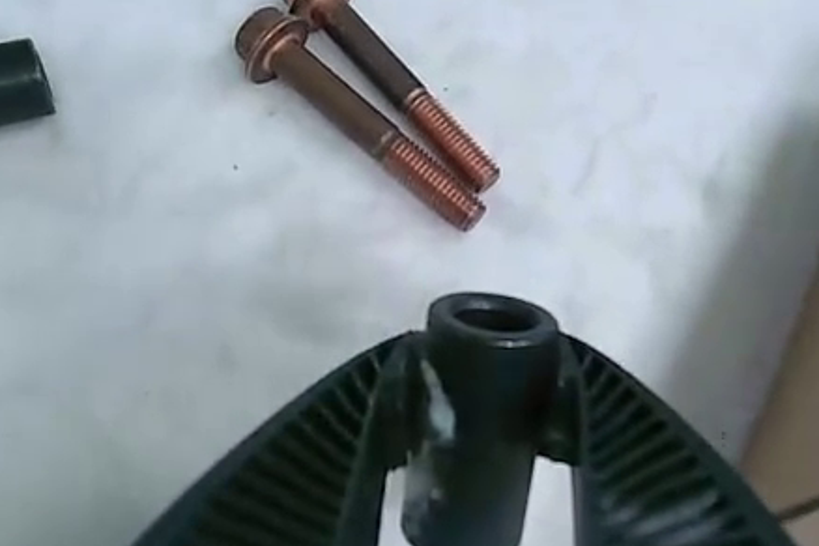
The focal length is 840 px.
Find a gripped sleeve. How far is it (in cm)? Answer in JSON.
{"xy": [481, 475], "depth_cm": 12.2}
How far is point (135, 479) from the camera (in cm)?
16.9
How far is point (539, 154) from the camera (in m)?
0.23
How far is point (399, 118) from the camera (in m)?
0.23
